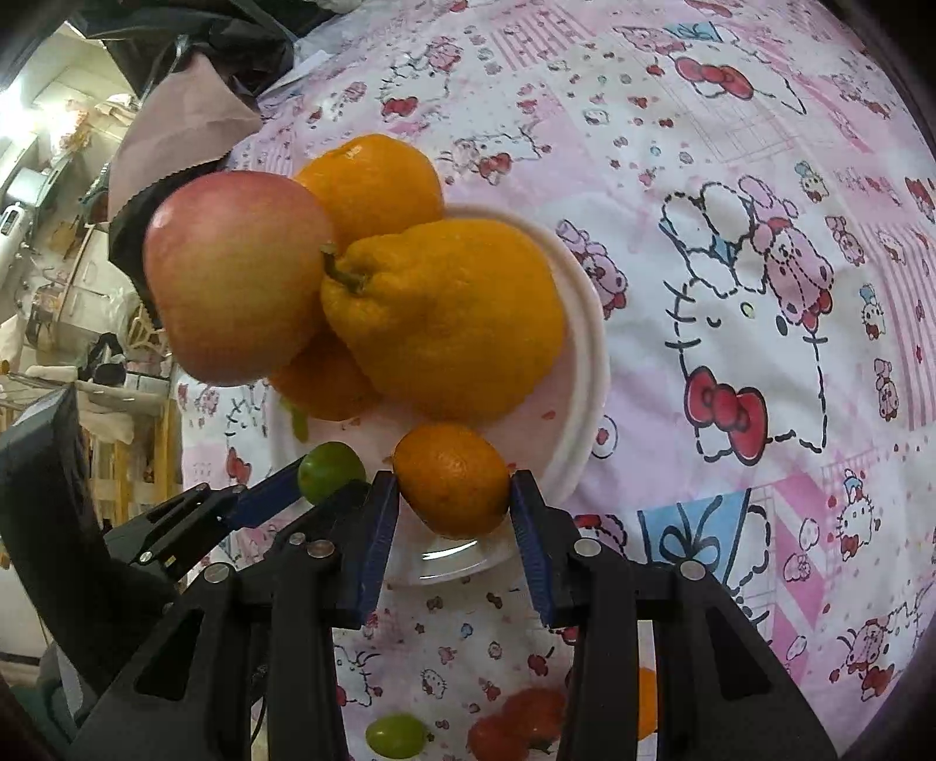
Q: How far away does the pink cartoon-print sheet at column 723, row 294 sit from the point where this was shot? Use centimetres. Number only.
A: 12.5
Q: Planning a pinch grasp on the orange at column 453, row 479: how wide is it? Use centimetres. Number only.
A: 3.6
Q: From where the camera stands, is the orange at column 453, row 479 or the large red-yellow apple at column 232, row 257 closer?
A: large red-yellow apple
